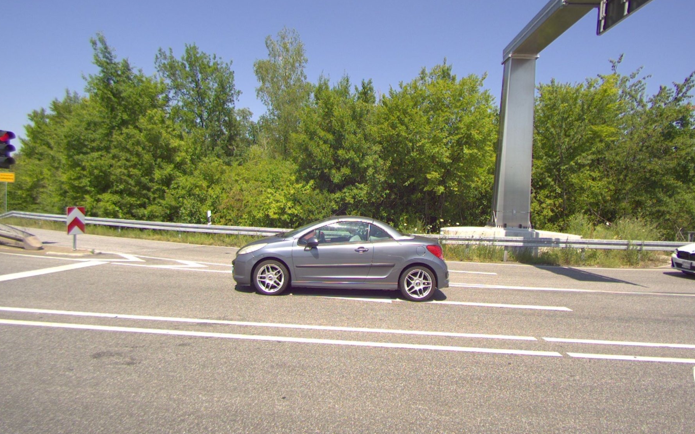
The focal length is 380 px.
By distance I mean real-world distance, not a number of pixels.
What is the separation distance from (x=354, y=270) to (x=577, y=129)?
1668 cm

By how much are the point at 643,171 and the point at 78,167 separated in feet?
101

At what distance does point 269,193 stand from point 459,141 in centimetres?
928

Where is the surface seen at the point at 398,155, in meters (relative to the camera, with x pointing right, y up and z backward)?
(2.19, 2.51, -16.43)

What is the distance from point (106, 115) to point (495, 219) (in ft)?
67.8

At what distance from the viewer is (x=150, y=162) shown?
19.1m

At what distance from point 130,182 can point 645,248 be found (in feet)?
77.8

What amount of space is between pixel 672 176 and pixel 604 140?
14.2 ft

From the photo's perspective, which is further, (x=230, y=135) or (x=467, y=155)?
(x=230, y=135)

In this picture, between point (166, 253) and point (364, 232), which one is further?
point (166, 253)

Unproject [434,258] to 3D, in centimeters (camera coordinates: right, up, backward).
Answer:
(149, -70, -666)

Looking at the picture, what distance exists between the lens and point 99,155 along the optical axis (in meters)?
21.7

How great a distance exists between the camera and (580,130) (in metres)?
19.1

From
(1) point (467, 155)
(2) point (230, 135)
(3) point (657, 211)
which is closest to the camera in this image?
(1) point (467, 155)

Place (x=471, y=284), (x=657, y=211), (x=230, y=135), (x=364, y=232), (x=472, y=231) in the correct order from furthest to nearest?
1. (x=230, y=135)
2. (x=657, y=211)
3. (x=472, y=231)
4. (x=471, y=284)
5. (x=364, y=232)

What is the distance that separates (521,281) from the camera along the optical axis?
9.15 m

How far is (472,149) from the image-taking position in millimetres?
15181

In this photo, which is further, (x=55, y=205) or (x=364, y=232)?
(x=55, y=205)

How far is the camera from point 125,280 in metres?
7.50

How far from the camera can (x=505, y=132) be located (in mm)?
15323

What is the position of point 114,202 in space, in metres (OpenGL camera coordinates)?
(-12.55, 0.75, -20.36)

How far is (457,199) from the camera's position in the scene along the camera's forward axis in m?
20.7

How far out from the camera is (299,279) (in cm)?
664
